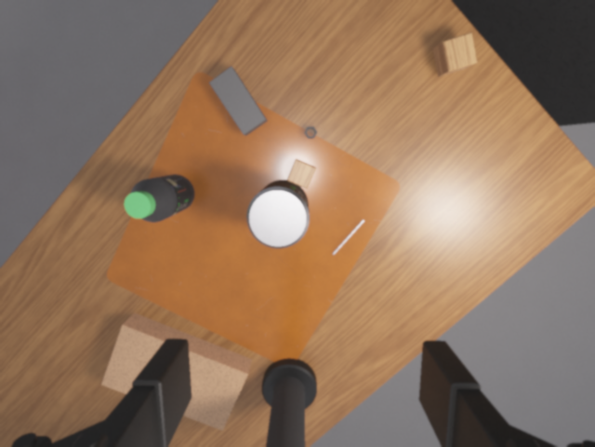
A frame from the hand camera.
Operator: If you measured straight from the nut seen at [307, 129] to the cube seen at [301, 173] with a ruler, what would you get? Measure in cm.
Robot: 6.3 cm
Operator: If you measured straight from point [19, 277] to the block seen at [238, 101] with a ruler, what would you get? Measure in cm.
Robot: 44.6 cm
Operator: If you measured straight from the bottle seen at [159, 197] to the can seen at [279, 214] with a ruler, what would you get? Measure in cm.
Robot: 14.5 cm
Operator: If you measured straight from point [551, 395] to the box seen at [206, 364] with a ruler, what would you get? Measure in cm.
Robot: 139.6 cm
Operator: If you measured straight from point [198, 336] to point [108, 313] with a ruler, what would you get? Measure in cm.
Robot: 14.9 cm
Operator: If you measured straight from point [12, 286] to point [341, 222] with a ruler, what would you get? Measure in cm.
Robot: 53.0 cm
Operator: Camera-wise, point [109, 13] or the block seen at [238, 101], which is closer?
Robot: the block seen at [238, 101]
